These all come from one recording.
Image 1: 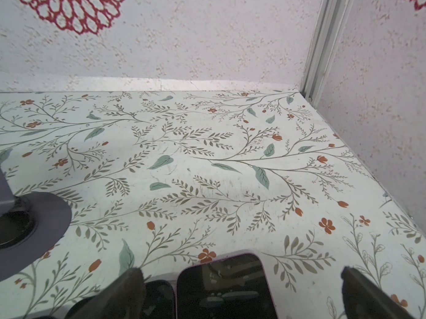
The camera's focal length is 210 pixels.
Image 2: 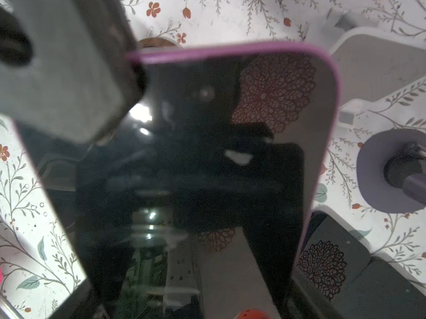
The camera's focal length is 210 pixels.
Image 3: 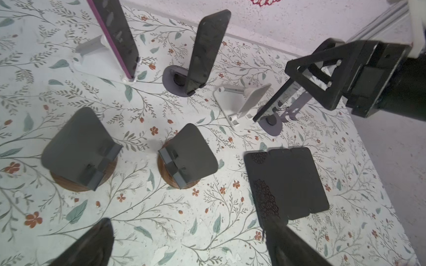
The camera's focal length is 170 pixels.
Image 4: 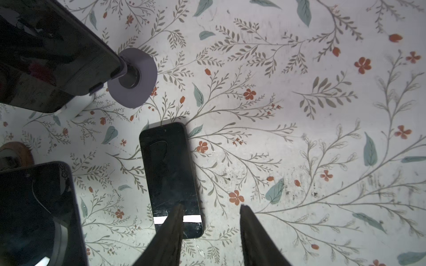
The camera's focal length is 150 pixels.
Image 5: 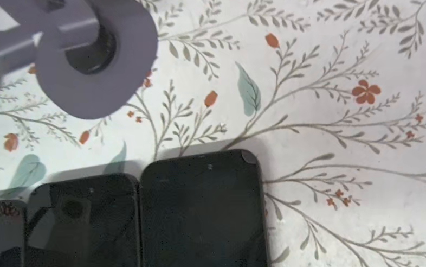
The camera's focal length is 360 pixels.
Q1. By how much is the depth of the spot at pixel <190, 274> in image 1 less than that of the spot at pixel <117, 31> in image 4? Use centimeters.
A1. 6.5 cm

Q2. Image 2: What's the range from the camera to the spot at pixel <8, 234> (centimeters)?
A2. 24.9 cm

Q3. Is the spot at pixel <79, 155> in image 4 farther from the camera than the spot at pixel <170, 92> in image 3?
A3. no

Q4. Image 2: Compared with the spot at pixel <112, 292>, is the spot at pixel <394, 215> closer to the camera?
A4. no

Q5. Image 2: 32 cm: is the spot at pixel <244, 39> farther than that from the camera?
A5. no

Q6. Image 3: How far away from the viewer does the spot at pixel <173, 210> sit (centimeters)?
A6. 27.8 cm

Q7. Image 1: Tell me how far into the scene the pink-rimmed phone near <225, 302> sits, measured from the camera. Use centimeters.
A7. 15.2 cm

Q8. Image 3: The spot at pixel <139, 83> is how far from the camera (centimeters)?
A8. 33.5 cm

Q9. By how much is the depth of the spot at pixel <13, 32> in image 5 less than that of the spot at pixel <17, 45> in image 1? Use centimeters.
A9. 21.6 cm

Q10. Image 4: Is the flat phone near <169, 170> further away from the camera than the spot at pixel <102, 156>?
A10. no

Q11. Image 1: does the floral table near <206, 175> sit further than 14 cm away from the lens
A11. yes

